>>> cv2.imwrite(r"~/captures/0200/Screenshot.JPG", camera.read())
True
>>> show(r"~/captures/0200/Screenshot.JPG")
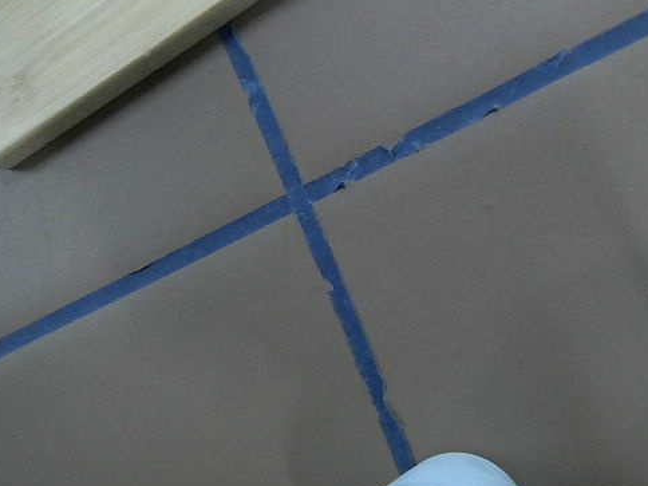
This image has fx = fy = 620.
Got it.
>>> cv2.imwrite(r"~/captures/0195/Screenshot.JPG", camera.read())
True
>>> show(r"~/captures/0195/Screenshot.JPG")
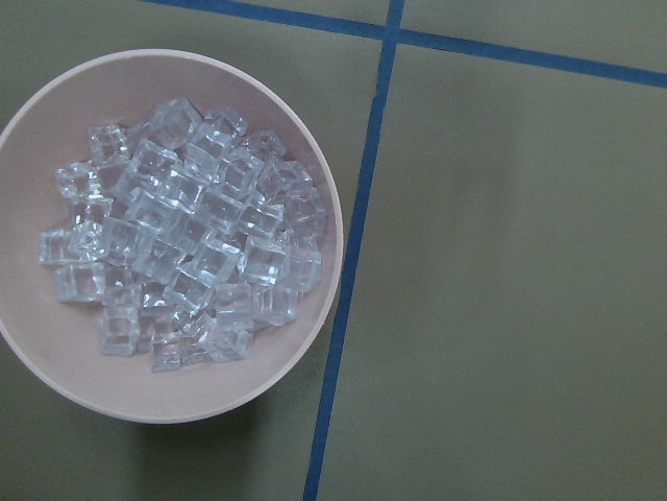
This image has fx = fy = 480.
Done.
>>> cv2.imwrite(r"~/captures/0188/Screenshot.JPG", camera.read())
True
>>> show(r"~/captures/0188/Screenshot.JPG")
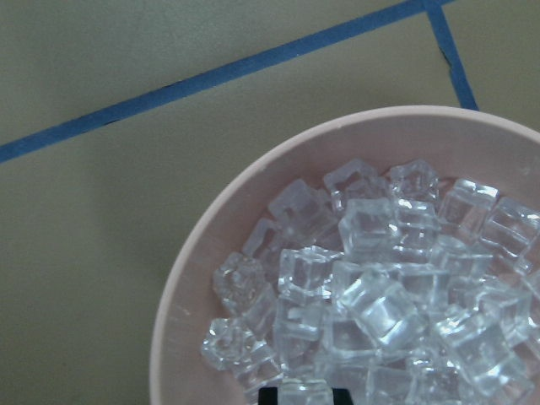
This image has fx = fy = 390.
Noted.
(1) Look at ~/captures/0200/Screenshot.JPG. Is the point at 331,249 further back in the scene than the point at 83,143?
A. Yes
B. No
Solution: B
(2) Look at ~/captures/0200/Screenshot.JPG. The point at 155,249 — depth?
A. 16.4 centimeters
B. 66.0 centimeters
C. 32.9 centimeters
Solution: C
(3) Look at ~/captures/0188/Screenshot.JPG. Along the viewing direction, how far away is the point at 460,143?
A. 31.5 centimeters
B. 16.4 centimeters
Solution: B
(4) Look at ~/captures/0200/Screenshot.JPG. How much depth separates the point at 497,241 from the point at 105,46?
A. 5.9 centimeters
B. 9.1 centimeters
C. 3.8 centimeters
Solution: A
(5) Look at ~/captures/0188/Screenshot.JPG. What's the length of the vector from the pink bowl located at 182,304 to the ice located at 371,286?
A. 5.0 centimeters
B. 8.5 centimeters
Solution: B
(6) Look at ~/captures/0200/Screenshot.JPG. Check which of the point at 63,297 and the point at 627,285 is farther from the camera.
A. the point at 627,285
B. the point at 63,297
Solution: B
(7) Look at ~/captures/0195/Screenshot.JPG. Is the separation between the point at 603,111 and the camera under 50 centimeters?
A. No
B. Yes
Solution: B
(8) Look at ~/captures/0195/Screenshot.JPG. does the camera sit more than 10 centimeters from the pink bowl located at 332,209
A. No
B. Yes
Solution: B
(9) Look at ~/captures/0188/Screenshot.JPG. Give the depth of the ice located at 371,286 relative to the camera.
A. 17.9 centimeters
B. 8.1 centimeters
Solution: A
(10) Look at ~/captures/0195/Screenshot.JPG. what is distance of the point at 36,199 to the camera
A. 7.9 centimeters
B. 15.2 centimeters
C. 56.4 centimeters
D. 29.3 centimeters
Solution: D
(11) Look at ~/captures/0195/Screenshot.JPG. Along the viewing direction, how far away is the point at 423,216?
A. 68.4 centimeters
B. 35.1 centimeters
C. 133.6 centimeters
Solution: B
